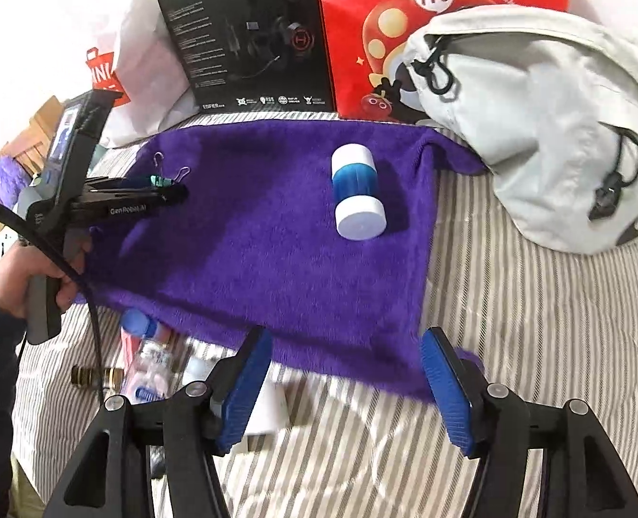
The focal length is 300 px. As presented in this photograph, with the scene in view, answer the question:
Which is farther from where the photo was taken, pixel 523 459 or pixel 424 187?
pixel 424 187

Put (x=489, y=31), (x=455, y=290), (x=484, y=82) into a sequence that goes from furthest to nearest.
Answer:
(x=455, y=290)
(x=484, y=82)
(x=489, y=31)

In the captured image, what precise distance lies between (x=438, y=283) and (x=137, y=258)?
28.0cm

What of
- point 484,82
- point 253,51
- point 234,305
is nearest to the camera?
point 484,82

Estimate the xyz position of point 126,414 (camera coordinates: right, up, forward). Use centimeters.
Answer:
(-5.5, -4.3, 6.1)

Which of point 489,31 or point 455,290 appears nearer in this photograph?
point 489,31

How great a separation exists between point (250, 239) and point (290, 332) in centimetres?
8.9

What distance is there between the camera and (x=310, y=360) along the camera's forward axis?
0.501ft

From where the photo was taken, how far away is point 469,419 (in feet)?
0.203

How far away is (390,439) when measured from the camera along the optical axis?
0.154 metres

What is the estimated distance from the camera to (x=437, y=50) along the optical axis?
0.505ft

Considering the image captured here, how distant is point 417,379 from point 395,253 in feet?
0.325

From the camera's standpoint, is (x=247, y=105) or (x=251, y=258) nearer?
(x=251, y=258)

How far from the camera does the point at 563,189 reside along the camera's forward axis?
5.40 inches

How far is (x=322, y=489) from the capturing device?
0.143 meters

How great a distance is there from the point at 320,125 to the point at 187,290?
190 millimetres

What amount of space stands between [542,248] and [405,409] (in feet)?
0.567

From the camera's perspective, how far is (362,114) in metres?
0.294

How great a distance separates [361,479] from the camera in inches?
5.63

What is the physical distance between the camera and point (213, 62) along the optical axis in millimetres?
300

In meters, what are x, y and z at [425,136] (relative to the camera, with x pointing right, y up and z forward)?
(0.087, 0.103, 0.219)

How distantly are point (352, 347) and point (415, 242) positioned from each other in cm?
8.0

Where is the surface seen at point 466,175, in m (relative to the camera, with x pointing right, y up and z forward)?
(0.137, 0.079, 0.245)
